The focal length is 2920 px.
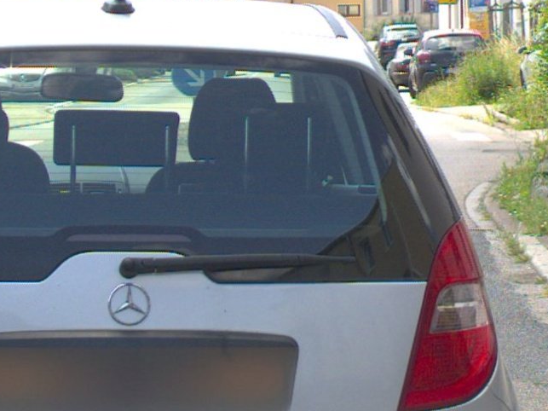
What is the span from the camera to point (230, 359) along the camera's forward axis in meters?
5.91

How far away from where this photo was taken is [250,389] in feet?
19.3

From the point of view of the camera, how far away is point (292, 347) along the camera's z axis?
5.93m

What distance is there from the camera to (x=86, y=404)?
5.92 meters

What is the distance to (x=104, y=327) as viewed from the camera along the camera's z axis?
587 centimetres

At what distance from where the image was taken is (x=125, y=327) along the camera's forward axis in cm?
586

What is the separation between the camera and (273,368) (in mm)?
5896

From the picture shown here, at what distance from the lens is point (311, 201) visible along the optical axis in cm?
606

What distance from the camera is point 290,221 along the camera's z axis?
19.7ft
